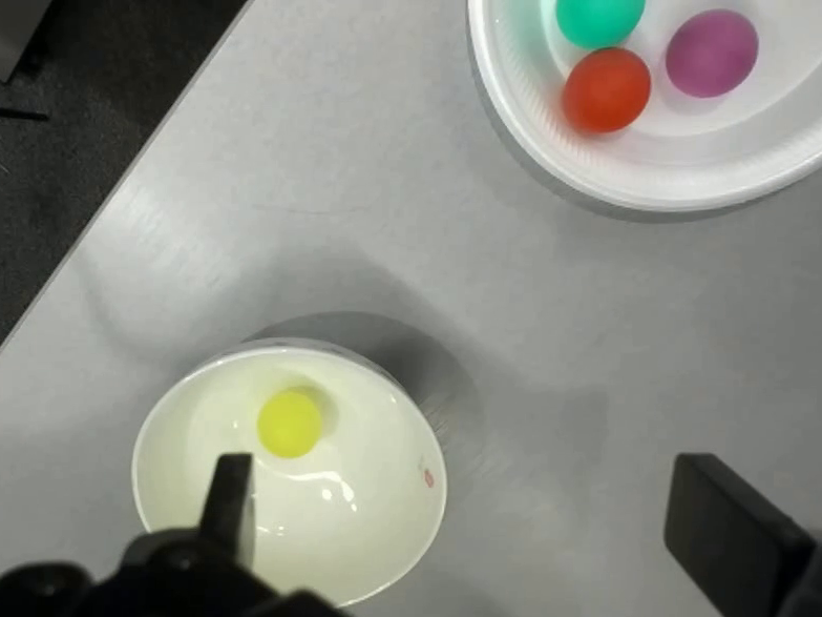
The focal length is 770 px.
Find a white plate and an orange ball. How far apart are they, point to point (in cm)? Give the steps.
White plate: pixel (709, 153), depth ≈ 39.7 cm
Orange ball: pixel (606, 93), depth ≈ 36.7 cm
Difference across the image ≈ 6.8 cm
Depth difference = 39.7 − 36.7 = 3.0 cm
Straight-line distance = √(difference across the image² + depth difference²) = √(6.8² + 3.0²) = 7.4 cm
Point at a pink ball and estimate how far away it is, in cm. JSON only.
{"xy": [713, 45], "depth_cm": 35.0}
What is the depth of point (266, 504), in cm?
49.7
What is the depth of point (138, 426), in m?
0.506
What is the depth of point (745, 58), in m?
0.351
